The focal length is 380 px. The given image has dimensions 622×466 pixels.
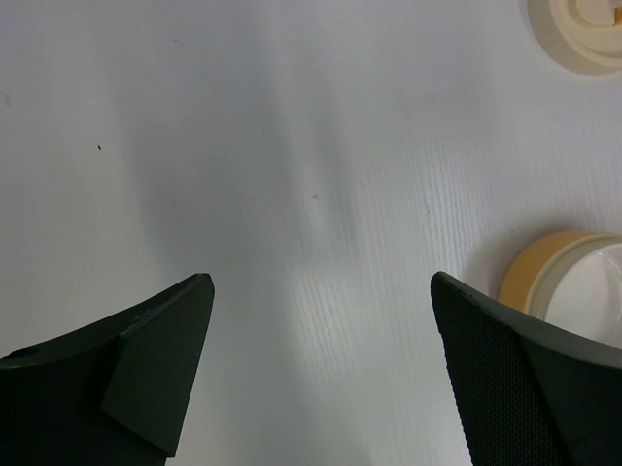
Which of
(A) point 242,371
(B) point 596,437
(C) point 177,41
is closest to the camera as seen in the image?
(B) point 596,437

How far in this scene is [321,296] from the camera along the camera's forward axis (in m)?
0.282

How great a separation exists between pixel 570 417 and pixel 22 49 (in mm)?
332

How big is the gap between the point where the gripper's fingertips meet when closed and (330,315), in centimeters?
14.2

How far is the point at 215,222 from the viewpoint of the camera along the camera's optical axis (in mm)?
269

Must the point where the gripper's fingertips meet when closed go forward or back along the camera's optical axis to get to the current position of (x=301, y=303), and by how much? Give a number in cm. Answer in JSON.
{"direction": "forward", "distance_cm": 13.2}

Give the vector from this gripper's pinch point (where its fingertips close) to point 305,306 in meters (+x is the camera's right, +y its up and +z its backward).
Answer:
(-0.009, -0.035, -0.133)

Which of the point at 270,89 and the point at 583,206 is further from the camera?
the point at 583,206

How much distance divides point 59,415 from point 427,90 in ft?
0.918

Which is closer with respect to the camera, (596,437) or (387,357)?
(596,437)

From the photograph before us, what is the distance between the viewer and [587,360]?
0.218ft

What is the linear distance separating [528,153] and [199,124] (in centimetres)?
24.5

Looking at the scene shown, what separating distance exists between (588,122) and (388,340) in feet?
0.753

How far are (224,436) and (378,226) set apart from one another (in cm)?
19.7

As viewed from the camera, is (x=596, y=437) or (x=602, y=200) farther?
(x=602, y=200)

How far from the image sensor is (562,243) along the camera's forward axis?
0.872 ft

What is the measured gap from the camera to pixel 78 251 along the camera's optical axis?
0.855ft

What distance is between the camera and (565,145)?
0.291 m

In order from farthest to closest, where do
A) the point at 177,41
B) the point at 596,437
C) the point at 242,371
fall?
1. the point at 242,371
2. the point at 177,41
3. the point at 596,437

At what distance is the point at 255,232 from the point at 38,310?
0.524 ft

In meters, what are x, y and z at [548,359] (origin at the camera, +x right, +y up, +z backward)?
(0.044, -0.024, -0.071)

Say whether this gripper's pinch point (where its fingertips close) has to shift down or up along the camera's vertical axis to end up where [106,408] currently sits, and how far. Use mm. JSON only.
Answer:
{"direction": "down", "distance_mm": 18}

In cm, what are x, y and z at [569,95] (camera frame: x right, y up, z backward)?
(19.4, 10.6, -28.7)

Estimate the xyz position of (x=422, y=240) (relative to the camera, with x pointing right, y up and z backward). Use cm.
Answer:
(8.0, -0.5, -28.6)

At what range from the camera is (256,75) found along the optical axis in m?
0.262

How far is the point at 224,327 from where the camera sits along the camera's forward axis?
277mm

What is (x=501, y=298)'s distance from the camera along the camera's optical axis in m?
0.291
